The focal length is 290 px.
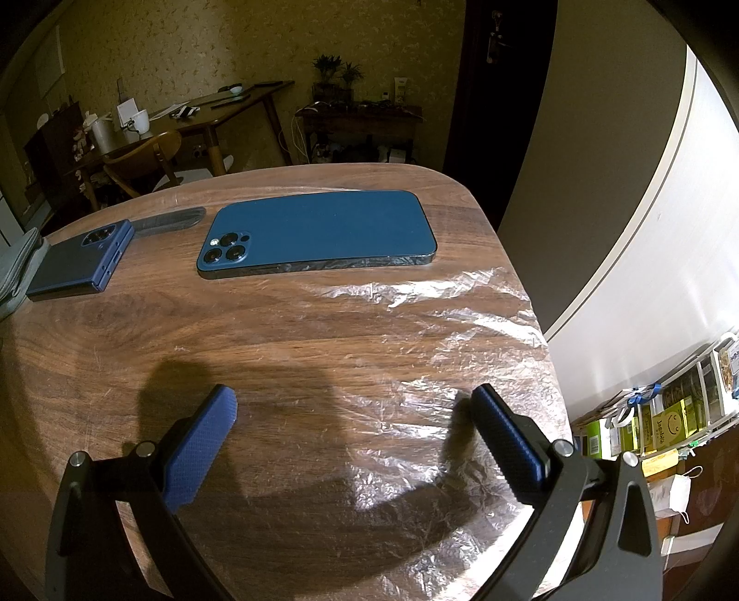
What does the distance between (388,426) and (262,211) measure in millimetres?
145

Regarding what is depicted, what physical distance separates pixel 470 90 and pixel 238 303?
1507mm

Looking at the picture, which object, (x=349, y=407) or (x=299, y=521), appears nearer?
(x=299, y=521)

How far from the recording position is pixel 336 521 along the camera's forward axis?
0.258ft

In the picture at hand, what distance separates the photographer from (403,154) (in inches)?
50.95

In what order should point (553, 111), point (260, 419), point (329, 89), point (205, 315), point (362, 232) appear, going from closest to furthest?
point (260, 419)
point (205, 315)
point (362, 232)
point (553, 111)
point (329, 89)

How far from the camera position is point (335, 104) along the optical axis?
3.709 ft

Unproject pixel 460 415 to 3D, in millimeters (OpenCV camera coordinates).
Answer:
(41, 41, 102)

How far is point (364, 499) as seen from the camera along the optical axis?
8.4 centimetres

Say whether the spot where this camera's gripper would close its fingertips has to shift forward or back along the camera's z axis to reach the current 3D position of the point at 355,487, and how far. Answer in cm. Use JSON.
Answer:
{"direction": "back", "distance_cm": 4.3}

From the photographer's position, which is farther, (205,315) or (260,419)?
(205,315)

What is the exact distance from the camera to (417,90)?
3.645 feet

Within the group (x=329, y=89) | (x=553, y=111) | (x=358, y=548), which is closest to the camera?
(x=358, y=548)

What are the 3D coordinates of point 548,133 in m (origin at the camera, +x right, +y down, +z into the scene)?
(0.357, -0.331, 0.361)

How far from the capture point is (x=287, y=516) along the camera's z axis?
7.9 centimetres

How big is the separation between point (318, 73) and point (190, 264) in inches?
60.98

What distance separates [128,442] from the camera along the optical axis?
0.086 m

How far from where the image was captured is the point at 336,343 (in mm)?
120

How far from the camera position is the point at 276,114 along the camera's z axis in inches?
51.10

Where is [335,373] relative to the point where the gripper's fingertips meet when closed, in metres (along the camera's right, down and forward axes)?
(-0.010, -0.012, -0.017)

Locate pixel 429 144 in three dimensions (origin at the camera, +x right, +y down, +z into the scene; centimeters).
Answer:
(40.0, -92.1, 133.9)

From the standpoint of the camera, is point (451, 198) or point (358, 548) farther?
point (451, 198)

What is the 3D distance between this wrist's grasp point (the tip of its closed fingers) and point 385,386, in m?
0.024

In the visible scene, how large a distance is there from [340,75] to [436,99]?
20.21 inches

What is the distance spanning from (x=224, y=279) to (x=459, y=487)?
0.480 feet

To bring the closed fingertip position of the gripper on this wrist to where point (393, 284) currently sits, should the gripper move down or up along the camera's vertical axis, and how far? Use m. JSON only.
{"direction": "up", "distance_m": 0.050}

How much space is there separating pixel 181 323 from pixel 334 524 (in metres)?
0.115
